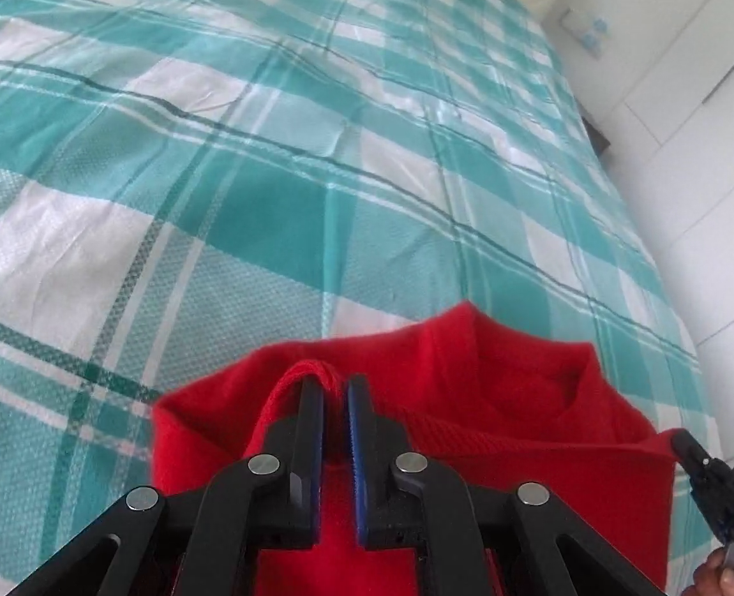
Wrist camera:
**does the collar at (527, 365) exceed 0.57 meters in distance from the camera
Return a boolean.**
false

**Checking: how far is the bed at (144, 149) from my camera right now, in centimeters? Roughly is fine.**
18 centimeters

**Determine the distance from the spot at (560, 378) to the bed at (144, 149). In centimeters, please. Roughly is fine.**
29 centimeters

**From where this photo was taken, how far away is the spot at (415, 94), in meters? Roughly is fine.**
0.42 meters

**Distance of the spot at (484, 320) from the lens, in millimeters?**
222 millimeters

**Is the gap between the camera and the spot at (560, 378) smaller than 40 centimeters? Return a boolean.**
true

